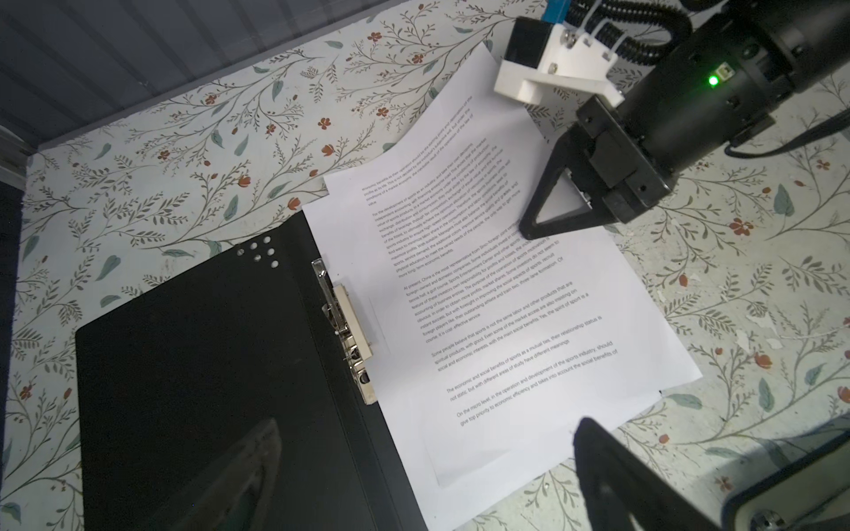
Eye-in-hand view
### Am I, at my fingertips, closer than 30 cm to the silver metal clip? True or false?
true

### Which way should the end effector shift to line up with the black cover at x=219, y=352, left or right?
left

### Please estimate how far the black cover at x=219, y=352 lies ahead of the gripper tips along its pointing axis. I need it in centimetres.
16.8 cm

